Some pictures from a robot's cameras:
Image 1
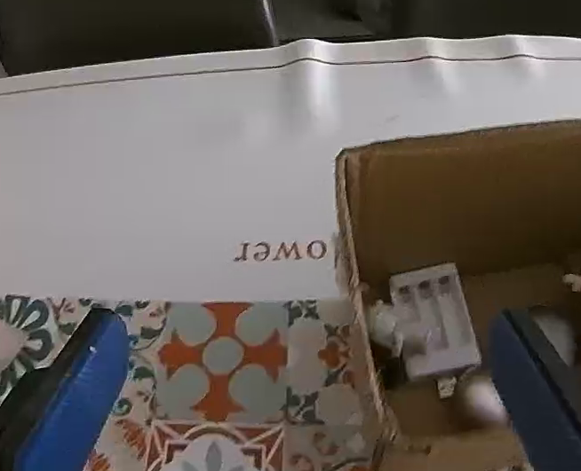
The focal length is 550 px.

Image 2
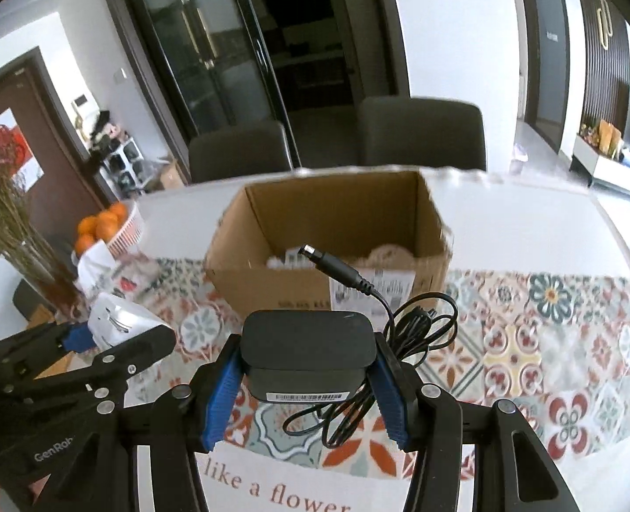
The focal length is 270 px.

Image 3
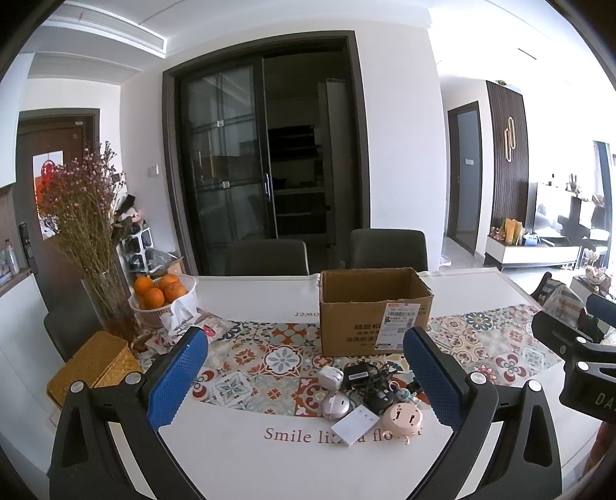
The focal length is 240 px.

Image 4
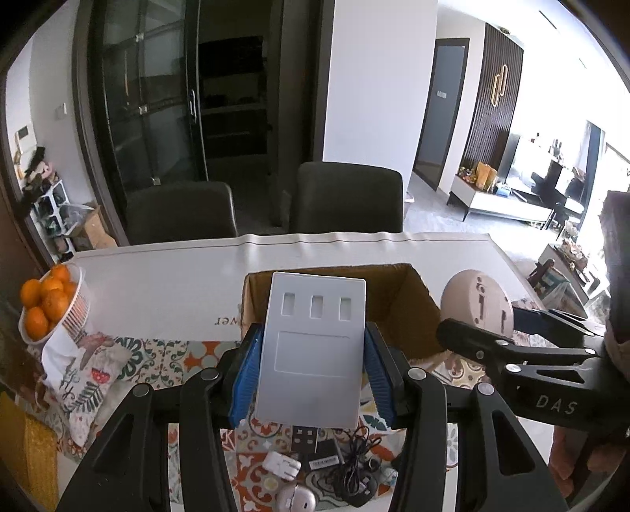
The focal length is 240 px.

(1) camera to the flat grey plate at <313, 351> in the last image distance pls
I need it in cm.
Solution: Roughly 10.7 centimetres
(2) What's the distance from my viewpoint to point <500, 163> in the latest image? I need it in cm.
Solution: Roughly 211.5 centimetres
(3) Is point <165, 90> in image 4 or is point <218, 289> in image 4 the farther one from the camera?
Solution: Point <165, 90> in image 4
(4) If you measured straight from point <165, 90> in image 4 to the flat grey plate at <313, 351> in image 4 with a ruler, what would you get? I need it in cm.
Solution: Roughly 158.8 centimetres
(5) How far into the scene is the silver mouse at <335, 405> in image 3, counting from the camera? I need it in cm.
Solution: Roughly 36.0 centimetres
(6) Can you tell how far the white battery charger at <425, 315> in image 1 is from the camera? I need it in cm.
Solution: Roughly 34.9 centimetres
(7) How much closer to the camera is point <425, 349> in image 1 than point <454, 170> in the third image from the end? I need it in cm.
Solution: 20.0 centimetres
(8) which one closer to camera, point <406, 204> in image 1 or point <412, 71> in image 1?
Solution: Point <406, 204> in image 1
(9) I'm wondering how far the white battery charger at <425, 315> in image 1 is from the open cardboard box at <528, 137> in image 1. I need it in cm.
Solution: Roughly 13.8 centimetres
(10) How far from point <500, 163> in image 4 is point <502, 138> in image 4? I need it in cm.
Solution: Roughly 34.8 centimetres
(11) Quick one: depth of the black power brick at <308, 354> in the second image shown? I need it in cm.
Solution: Roughly 9.6 centimetres
